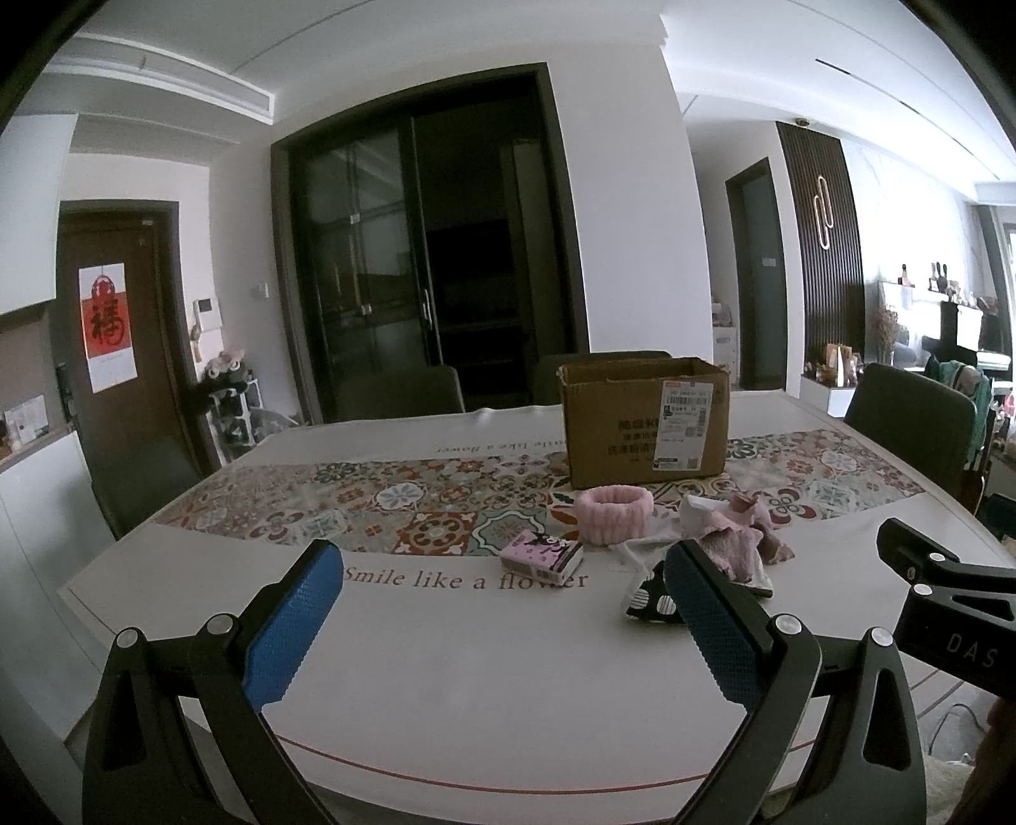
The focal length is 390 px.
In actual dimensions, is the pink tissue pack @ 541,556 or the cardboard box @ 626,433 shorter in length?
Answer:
the pink tissue pack
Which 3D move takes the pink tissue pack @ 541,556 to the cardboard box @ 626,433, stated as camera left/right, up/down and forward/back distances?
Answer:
right 13 centimetres, up 12 centimetres and forward 13 centimetres
